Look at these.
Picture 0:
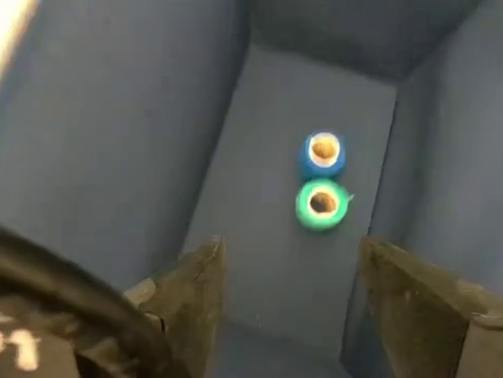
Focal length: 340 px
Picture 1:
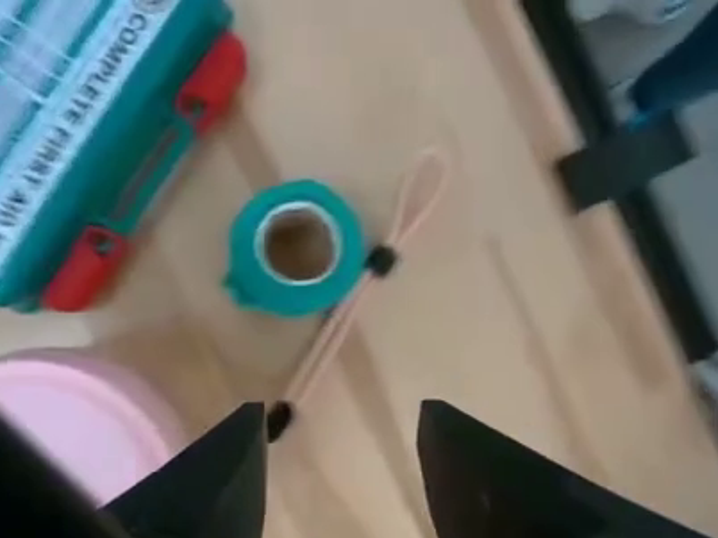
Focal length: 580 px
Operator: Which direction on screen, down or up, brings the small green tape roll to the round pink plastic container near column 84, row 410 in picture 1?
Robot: down
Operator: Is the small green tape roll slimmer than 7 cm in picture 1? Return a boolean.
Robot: True
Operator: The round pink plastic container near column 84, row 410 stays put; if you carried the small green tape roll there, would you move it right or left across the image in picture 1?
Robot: left
